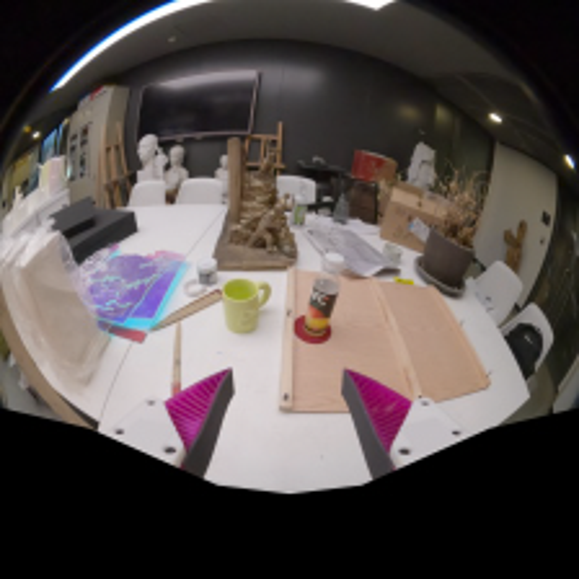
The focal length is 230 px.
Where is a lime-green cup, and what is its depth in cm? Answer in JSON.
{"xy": [244, 311], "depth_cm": 44.5}
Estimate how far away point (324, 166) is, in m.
1.972
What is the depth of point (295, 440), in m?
0.307
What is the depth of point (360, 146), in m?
2.156
